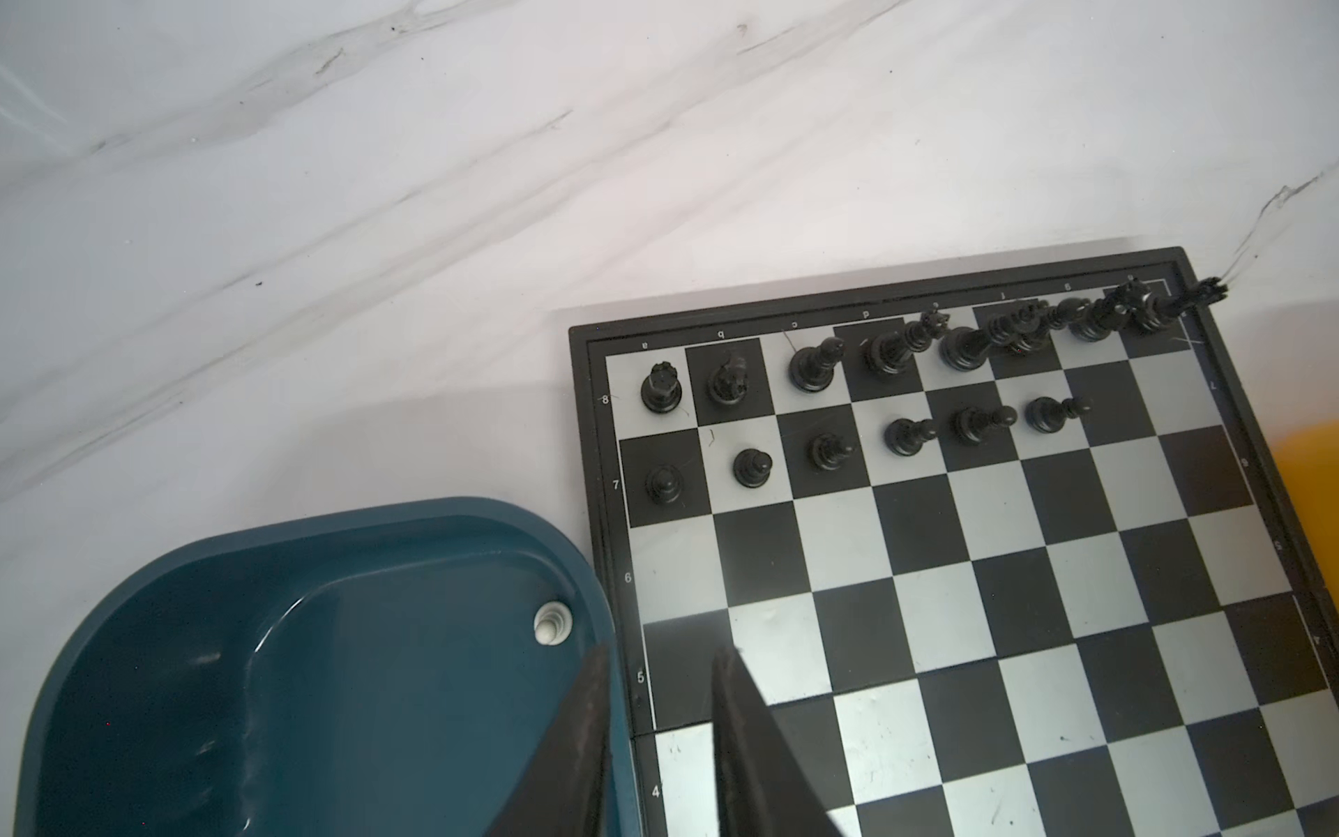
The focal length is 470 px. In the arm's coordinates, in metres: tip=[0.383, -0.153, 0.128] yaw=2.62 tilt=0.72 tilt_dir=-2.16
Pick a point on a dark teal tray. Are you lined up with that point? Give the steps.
Dark teal tray: at (314, 678)
Going straight down, the gripper lands at: (644, 608)
Offset right in the picture ≈ -0.135 m
Offset up in the picture ≈ -0.024 m
Picture right, in the arm's axes = (cos(yaw), sin(yaw)) = (cos(2.62), sin(2.62)) = (-0.867, 0.498)
Picture up, in the arm's axes = (-sin(yaw), cos(yaw)) = (-0.498, -0.867)
Move = offset right × picture right + offset up × picture up = -0.135 × (-0.867, 0.498) + (-0.024) × (-0.498, -0.867) = (0.129, -0.046) m
Target = tip + move = (0.383, -0.153) + (0.129, -0.046) = (0.512, -0.199) m
Distance to move = √(0.129² + (-0.046)²) = 0.137 m
Lined up (within 0.02 m)? 0.137 ≥ 0.02, so no
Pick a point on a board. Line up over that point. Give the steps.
Board: at (1029, 626)
Going straight down, the gripper lands at: (644, 608)
Offset right in the picture ≈ 0.162 m
Offset up in the picture ≈ -0.009 m
Picture right, in the arm's axes = (cos(yaw), sin(yaw)) = (cos(2.62), sin(2.62)) = (-0.867, 0.498)
Picture up, in the arm's axes = (-sin(yaw), cos(yaw)) = (-0.498, -0.867)
Move = offset right × picture right + offset up × picture up = 0.162 × (-0.867, 0.498) + (-0.009) × (-0.498, -0.867) = (-0.136, 0.088) m
Target = tip + move = (0.383, -0.153) + (-0.136, 0.088) = (0.247, -0.065) m
Distance to move = √((-0.136)² + 0.088²) = 0.162 m
Lined up to begin with (within 0.02 m)? 0.162 ≥ 0.02, so no
